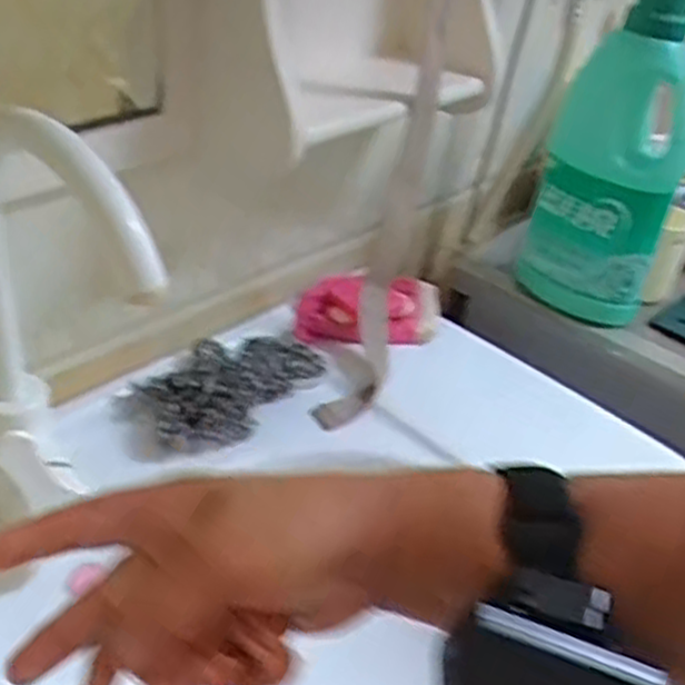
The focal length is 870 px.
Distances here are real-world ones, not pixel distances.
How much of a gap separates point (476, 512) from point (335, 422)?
1.537 feet

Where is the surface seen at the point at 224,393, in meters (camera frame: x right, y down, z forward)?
(-0.098, 0.042, 0.727)

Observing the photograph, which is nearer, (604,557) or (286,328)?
(604,557)

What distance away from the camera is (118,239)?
42.1cm

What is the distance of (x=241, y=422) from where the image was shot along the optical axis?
72.9cm

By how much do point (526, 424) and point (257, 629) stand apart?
569 mm

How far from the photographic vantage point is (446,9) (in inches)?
29.24

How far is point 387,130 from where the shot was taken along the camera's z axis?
0.736 meters

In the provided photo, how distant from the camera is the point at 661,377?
2.777 feet

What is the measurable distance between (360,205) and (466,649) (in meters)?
0.647

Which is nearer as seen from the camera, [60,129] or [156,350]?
[60,129]

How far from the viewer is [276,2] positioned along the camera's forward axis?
0.592 meters

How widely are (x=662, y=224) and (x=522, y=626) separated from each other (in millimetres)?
701

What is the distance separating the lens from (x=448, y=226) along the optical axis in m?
1.019

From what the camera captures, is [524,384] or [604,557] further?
[524,384]

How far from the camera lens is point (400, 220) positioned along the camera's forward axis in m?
0.869

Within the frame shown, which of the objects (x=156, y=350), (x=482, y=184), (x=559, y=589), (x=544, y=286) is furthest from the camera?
(x=482, y=184)

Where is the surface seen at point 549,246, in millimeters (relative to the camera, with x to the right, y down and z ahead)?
(216, -100, 906)

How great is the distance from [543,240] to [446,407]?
0.206 metres

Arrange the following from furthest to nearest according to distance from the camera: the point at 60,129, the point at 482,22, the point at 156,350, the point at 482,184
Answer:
the point at 482,184 > the point at 156,350 > the point at 482,22 > the point at 60,129

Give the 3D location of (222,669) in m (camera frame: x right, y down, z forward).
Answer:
(-0.043, 0.118, 0.314)

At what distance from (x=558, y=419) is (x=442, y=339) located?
0.142m

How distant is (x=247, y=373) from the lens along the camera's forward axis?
0.739 metres
